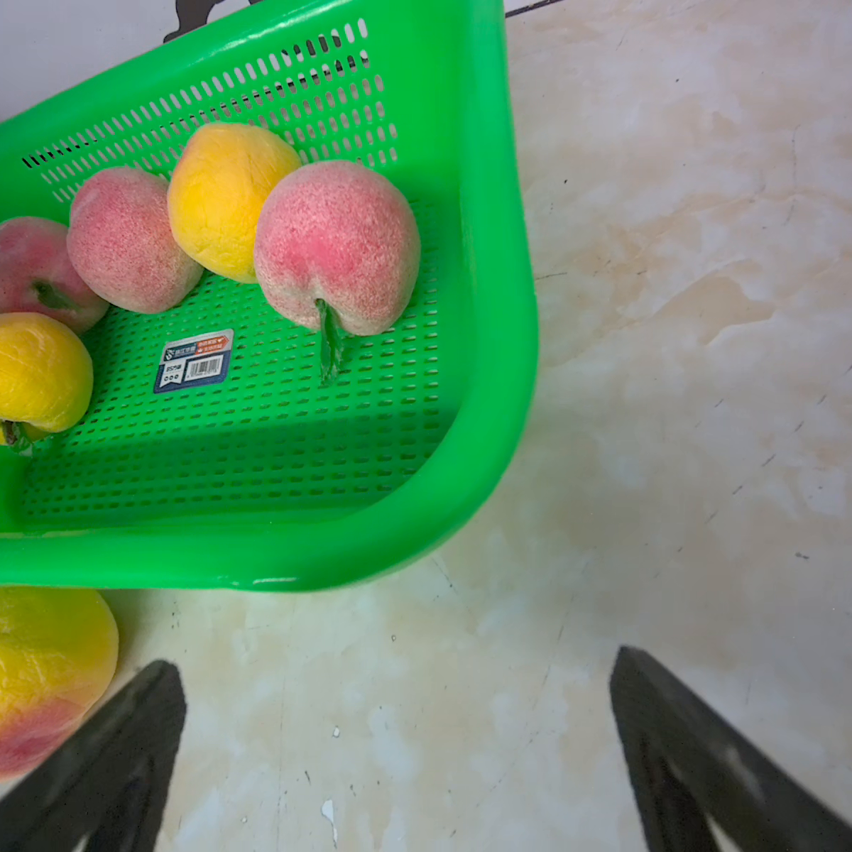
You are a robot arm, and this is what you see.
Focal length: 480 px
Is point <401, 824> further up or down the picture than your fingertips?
down
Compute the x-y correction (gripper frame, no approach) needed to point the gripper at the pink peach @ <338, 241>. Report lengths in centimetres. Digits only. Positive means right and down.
-2.7, -5.8
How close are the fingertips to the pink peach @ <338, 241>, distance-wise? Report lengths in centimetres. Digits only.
16.5
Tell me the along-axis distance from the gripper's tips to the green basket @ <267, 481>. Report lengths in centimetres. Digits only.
14.6
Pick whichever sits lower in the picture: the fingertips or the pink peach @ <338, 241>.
the fingertips
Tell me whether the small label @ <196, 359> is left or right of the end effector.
left
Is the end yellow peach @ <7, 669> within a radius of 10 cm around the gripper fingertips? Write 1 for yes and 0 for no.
0
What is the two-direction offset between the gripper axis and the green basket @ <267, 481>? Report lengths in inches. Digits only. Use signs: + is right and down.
-2.8, 2.1
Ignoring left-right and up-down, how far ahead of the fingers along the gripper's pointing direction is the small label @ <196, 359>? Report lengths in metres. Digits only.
0.218
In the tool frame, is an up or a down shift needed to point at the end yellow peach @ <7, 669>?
down
